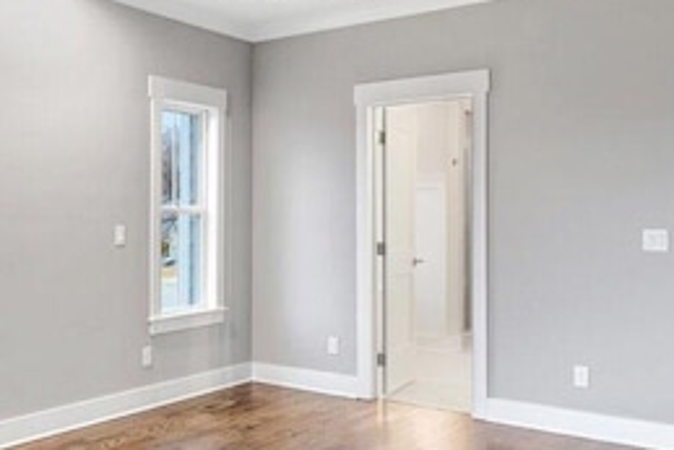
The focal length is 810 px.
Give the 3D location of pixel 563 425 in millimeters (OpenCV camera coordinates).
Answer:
(1290, 1169, 5119)

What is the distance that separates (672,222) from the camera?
4.79m

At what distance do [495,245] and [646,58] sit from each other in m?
1.38

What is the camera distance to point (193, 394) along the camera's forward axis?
5705 mm

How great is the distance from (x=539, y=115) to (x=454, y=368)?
2.67 m

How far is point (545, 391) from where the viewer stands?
5179mm

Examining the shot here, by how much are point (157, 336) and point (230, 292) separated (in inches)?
32.4

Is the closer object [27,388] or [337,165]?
[27,388]

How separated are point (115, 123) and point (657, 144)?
3.17 metres

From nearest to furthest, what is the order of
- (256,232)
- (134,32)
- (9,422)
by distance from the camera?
(9,422)
(134,32)
(256,232)

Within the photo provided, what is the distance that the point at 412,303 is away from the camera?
7.68m

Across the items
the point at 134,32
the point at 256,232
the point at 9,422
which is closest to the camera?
the point at 9,422

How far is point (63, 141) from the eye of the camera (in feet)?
15.2

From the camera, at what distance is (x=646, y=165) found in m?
4.86

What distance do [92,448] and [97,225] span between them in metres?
1.35

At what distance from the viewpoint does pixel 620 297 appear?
495 centimetres

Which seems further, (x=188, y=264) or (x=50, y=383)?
(x=188, y=264)

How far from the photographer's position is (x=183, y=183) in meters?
5.81

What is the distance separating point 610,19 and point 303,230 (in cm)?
247

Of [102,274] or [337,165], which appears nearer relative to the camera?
[102,274]

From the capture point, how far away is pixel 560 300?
5120 mm

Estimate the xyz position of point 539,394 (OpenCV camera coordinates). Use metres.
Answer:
(1.18, 1.01, 5.20)

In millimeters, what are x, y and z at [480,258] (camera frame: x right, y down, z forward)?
(864, 203, 5324)
